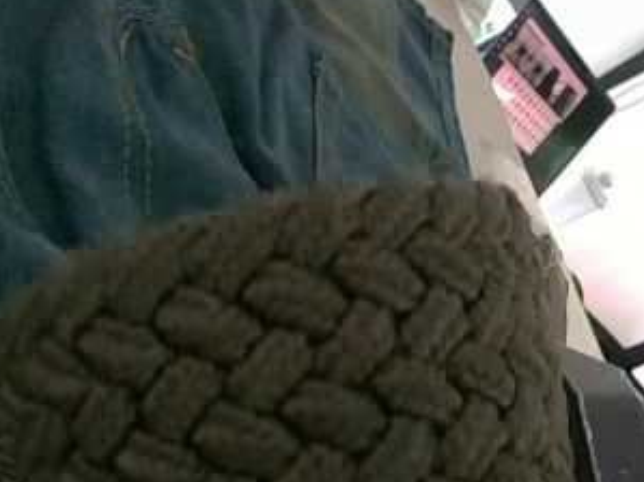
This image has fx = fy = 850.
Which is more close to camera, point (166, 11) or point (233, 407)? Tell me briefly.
Depth-wise, of point (166, 11) and point (233, 407), the nearer is point (233, 407).
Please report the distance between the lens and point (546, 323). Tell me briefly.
Point (546, 323) is at a depth of 0.062 m.
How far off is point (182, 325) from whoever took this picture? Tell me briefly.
Point (182, 325) lies at roughly 0.055 m from the camera.
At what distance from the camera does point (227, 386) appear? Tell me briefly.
The camera sees point (227, 386) at a depth of 0.054 m.
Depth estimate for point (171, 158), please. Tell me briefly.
In this image, the depth of point (171, 158) is roughly 0.225 m.
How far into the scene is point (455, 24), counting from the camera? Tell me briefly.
The camera is separated from point (455, 24) by 0.705 m.
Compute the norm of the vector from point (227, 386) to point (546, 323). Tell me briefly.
Between point (227, 386) and point (546, 323), the distance is 0.024 m.
